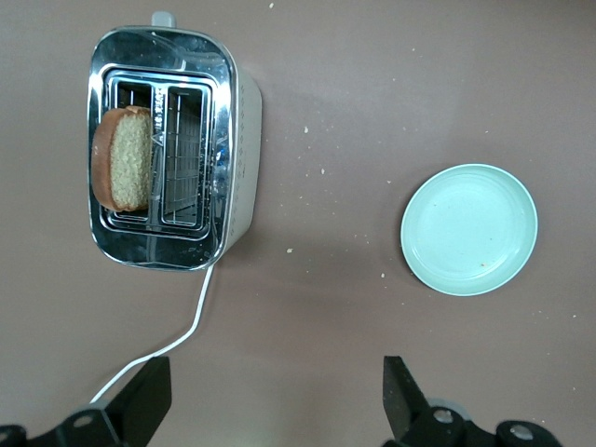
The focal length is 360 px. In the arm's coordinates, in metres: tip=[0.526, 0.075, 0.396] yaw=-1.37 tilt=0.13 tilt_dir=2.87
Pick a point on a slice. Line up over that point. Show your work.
Slice: at (121, 154)
Where the gripper would land: (310, 215)
Offset right in the image ≈ -0.171 m
Offset up in the image ≈ 0.096 m
Image right, in the arm's axes = (cos(yaw), sin(yaw)) = (cos(-1.37), sin(-1.37)) = (0.199, -0.980)
Image up, in the arm's axes = (-sin(yaw), cos(yaw)) = (0.980, 0.199)
Move = offset right × image right + offset up × image up = -0.171 × (0.199, -0.980) + 0.096 × (0.980, 0.199) = (0.060, 0.187) m
Goal = tip + move = (0.526, 0.075) + (0.060, 0.187) = (0.586, 0.262) m
Distance to move = √(0.060² + 0.187²) = 0.196 m
Lined up before the move (within 0.02 m)? 0.196 ≥ 0.02, so no
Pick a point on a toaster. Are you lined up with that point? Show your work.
Toaster: at (160, 67)
Where the gripper would land: (310, 215)
Offset right in the image ≈ -0.135 m
Offset up in the image ≈ 0.178 m
Image right, in the arm's axes = (cos(yaw), sin(yaw)) = (cos(-1.37), sin(-1.37)) = (0.199, -0.980)
Image up, in the arm's axes = (-sin(yaw), cos(yaw)) = (0.980, 0.199)
Move = offset right × image right + offset up × image up = -0.135 × (0.199, -0.980) + 0.178 × (0.980, 0.199) = (0.148, 0.168) m
Goal = tip + move = (0.526, 0.075) + (0.148, 0.168) = (0.674, 0.243) m
Distance to move = √(0.148² + 0.168²) = 0.224 m
Lined up (within 0.02 m)? 0.224 ≥ 0.02, so no
